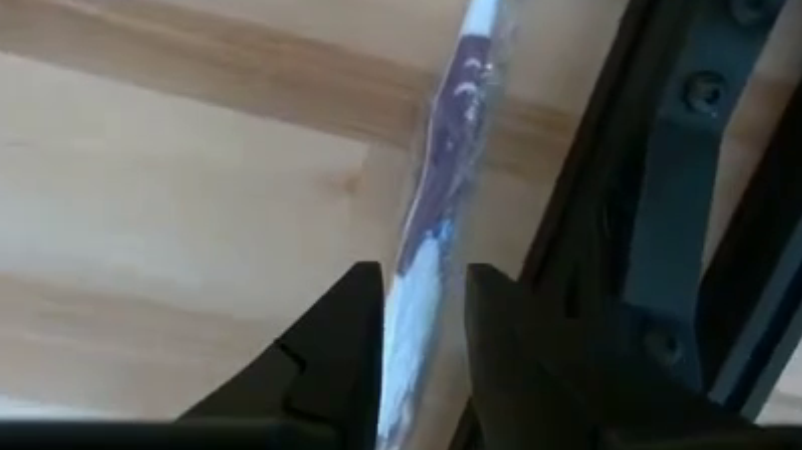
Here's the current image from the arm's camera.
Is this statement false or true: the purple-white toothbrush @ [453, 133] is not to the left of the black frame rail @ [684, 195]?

False.

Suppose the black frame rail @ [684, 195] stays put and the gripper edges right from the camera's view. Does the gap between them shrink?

Yes.

